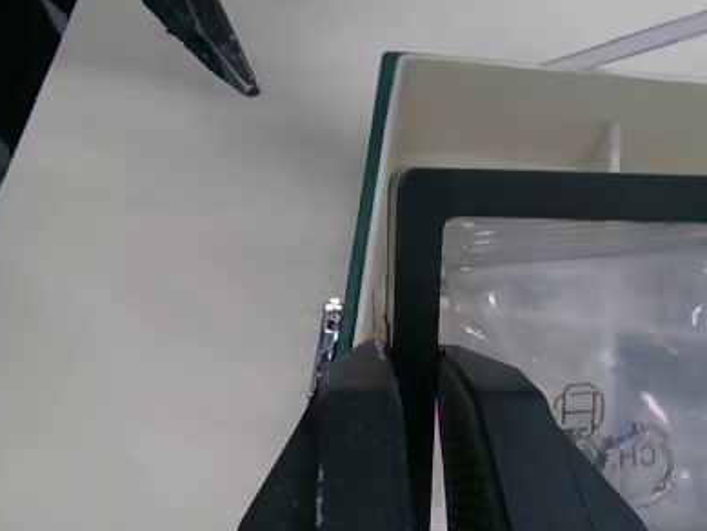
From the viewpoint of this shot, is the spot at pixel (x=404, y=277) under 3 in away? No.
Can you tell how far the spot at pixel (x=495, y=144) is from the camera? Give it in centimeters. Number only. 27.0
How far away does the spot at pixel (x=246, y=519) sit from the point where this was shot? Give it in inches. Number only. 2.6
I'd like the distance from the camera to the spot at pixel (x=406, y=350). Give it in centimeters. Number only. 10.1
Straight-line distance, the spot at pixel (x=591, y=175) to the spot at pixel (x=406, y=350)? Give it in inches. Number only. 1.4
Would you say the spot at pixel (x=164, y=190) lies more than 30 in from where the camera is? No.
